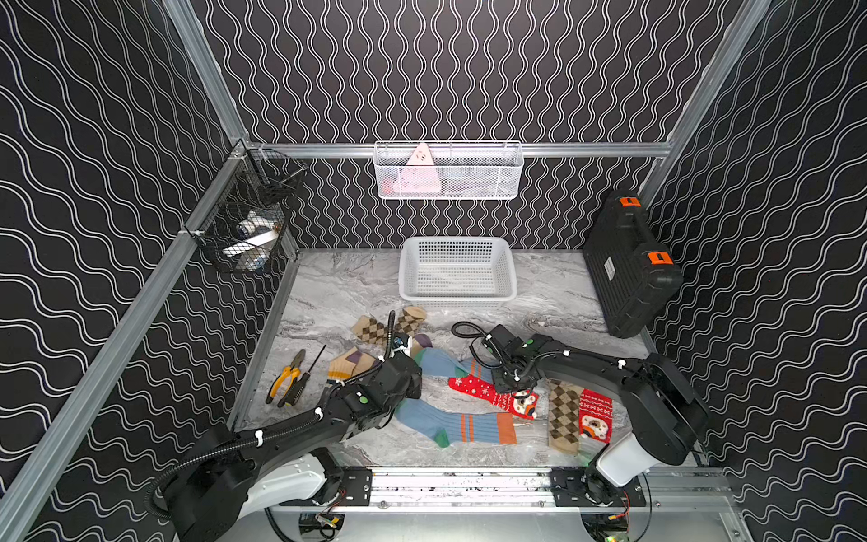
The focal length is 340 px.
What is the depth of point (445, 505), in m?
0.748
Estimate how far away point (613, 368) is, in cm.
51.9
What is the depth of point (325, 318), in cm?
105.3
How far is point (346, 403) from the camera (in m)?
0.587
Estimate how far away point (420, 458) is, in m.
0.804
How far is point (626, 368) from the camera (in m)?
0.506
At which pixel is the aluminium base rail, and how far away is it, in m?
(365, 492), 0.747 m
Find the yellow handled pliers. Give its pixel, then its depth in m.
(282, 386), 0.910 m
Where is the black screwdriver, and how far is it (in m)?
(295, 392), 0.878 m
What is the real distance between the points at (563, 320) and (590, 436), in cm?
34.3
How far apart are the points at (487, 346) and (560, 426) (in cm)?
30.8
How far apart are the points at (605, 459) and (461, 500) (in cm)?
32.6
